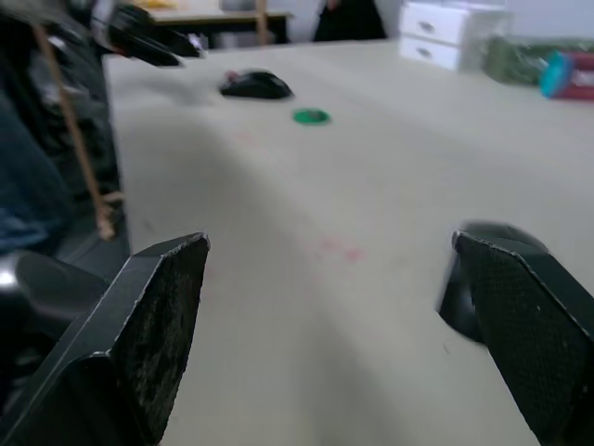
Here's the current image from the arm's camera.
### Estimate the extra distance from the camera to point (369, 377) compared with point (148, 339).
roughly 10.5 cm

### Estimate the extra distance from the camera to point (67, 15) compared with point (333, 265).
roughly 18.1 cm

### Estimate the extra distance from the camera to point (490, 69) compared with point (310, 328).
roughly 47.5 cm

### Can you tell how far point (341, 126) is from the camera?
roughly 44.0 cm

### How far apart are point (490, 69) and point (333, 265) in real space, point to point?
roughly 63.1 cm

